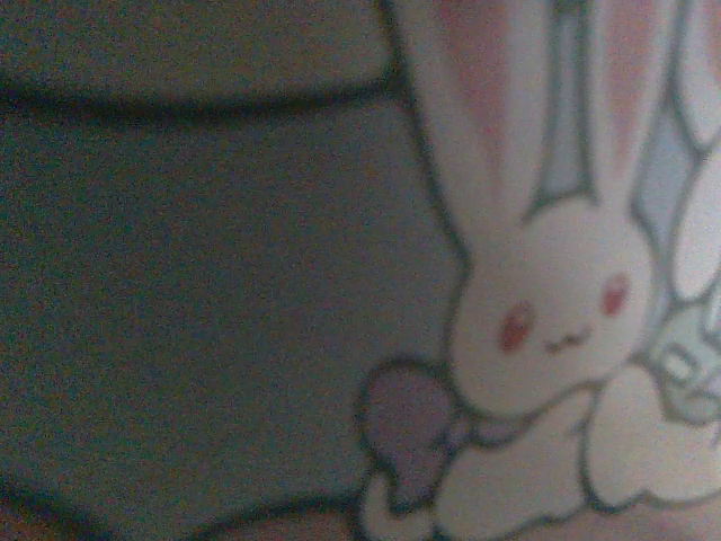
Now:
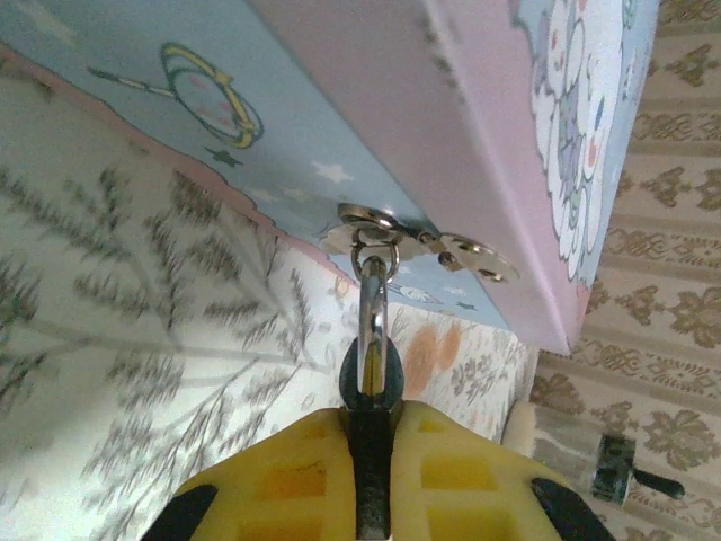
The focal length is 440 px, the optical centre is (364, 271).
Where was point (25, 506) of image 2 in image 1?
out of view
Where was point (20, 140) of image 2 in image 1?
out of view
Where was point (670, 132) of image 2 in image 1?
out of view
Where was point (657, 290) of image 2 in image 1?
out of view
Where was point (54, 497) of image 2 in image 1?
out of view
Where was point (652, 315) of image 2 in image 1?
out of view
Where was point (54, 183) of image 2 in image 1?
out of view
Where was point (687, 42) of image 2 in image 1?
out of view
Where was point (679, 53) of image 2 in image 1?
out of view
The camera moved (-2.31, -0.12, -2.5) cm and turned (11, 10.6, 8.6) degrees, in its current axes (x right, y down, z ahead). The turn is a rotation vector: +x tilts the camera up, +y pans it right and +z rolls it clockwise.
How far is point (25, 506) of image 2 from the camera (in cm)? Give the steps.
Match in image 1: out of view, so can't triangulate
Depth ≈ 8.2 cm
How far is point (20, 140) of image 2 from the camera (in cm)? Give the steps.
Match in image 1: out of view, so can't triangulate
Depth ≈ 7.1 cm
